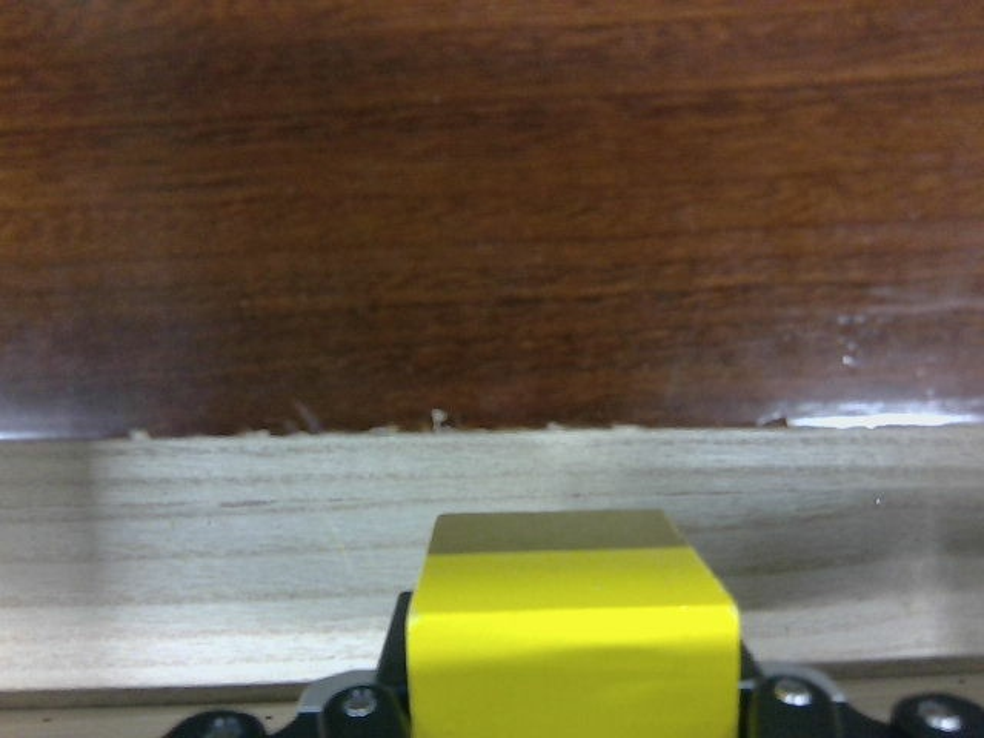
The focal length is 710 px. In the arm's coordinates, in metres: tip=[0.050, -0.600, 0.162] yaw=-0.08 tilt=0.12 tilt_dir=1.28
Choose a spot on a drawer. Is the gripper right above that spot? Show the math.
Drawer: at (232, 554)
Going straight down, the gripper lands at: (551, 627)
Error right in the picture ≈ -0.087 m
Error up in the picture ≈ 0.007 m
Picture right, in the arm's axes = (cos(yaw), sin(yaw)) = (cos(-0.08), sin(-0.08)) = (0.997, -0.080)
Picture up, in the arm's axes = (-sin(yaw), cos(yaw)) = (0.080, 0.997)
Move = error right × picture right + error up × picture up = -0.087 × (0.997, -0.080) + 0.007 × (0.080, 0.997) = (-0.086, 0.014) m
Target = tip + move = (0.050, -0.600) + (-0.086, 0.014) = (-0.036, -0.586) m
Distance to move = √((-0.086)² + 0.014²) = 0.087 m
Lined up (within 0.02 m)? 0.087 ≥ 0.02, so no
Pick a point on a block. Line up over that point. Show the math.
Block: at (569, 631)
Going straight down, the gripper lands at: (551, 627)
Error right in the picture ≈ 0.000 m
Error up in the picture ≈ 0.016 m
Picture right, in the arm's axes = (cos(yaw), sin(yaw)) = (cos(-0.08), sin(-0.08)) = (0.997, -0.080)
Picture up, in the arm's axes = (-sin(yaw), cos(yaw)) = (0.080, 0.997)
Move = error right × picture right + error up × picture up = 0.000 × (0.997, -0.080) + 0.016 × (0.080, 0.997) = (0.001, 0.016) m
Target = tip + move = (0.050, -0.600) + (0.001, 0.016) = (0.051, -0.584) m
Distance to move = √(0.001² + 0.016²) = 0.016 m
Lined up already (within 0.02 m)? 0.016 < 0.02, so yes
